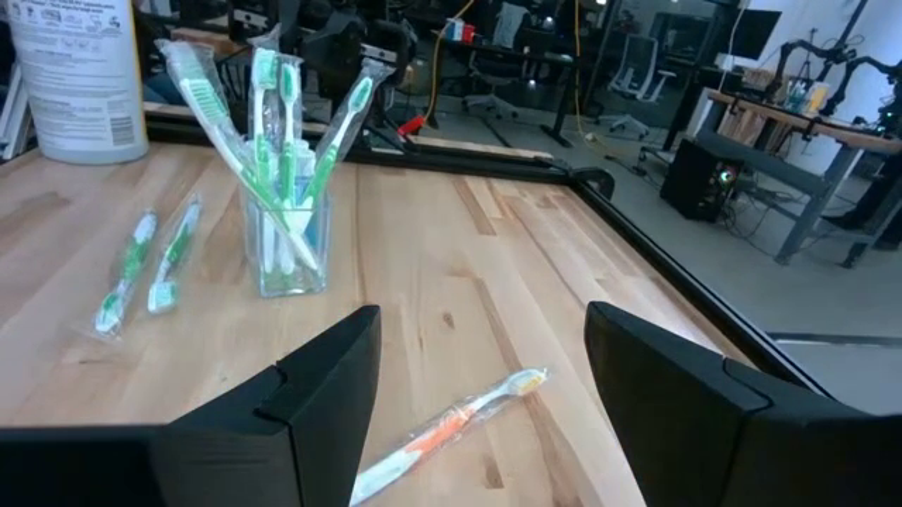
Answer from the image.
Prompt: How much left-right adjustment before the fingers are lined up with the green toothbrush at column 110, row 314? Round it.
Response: left by 9 in

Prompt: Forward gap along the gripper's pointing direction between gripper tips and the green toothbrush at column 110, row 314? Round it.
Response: 7 in

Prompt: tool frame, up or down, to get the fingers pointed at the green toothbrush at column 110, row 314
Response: down

